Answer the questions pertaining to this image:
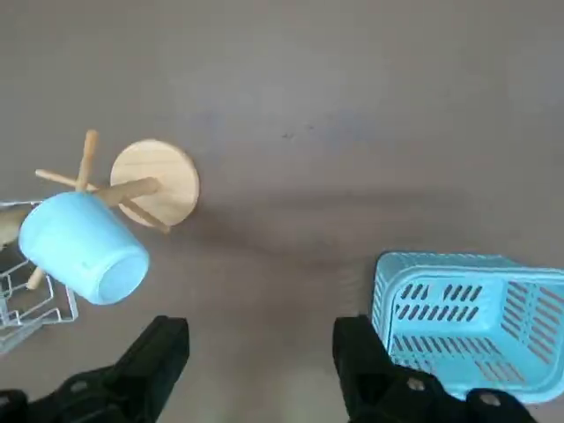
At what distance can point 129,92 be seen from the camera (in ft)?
1.814

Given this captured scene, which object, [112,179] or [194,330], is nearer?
[112,179]

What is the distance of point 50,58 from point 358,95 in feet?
1.635

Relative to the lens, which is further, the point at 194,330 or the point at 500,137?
the point at 194,330

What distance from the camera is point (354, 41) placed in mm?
533

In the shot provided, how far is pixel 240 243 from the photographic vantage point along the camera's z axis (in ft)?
1.987

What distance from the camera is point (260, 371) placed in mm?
661

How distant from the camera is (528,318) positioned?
552 mm

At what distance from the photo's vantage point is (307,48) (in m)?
0.535

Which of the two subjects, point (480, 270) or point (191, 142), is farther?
point (191, 142)

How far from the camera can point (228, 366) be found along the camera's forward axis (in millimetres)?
659

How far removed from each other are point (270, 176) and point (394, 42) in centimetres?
28.8

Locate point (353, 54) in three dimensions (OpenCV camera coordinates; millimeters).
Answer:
(109, -255, 537)

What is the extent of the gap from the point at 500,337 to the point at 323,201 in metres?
0.400

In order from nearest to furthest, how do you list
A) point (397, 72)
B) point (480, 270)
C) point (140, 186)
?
point (480, 270)
point (140, 186)
point (397, 72)

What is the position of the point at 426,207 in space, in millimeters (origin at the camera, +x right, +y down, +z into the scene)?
(245, -13, 589)

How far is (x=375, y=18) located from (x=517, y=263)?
476 mm

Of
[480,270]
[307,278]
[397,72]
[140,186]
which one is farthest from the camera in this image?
[307,278]

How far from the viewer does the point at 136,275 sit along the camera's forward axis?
287 mm

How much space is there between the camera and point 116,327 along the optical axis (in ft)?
2.112

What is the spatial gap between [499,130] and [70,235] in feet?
2.034

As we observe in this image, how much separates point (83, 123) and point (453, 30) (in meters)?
0.616

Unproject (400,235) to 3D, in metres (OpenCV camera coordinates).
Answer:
(0.204, 0.036, 0.600)
